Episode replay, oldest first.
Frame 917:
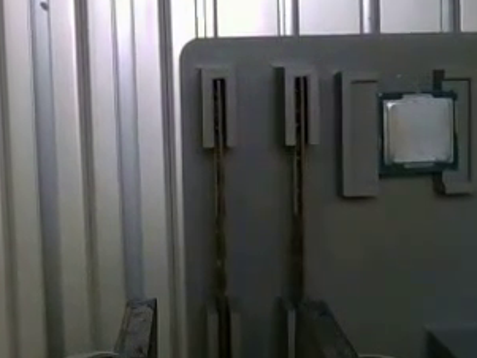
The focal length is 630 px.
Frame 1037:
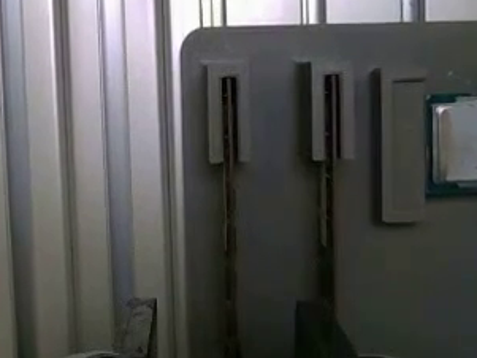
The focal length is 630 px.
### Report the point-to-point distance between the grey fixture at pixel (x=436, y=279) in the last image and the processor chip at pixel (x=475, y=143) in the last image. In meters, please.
0.056 meters.

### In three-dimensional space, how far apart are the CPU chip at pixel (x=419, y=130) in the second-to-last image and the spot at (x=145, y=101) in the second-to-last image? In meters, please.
0.127 meters.

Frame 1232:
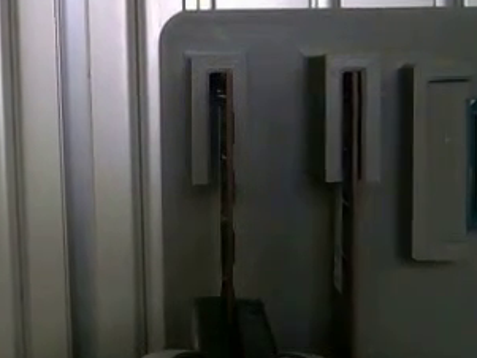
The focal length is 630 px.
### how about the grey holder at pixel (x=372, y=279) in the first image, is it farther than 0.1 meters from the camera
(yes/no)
Yes.

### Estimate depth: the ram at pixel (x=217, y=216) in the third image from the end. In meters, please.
0.299 meters.

